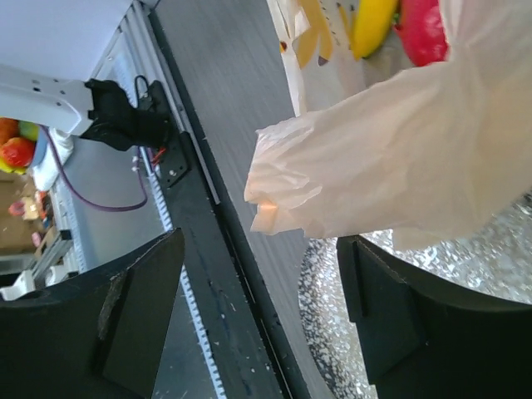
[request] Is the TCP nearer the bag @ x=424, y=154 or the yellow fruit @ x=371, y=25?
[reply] bag
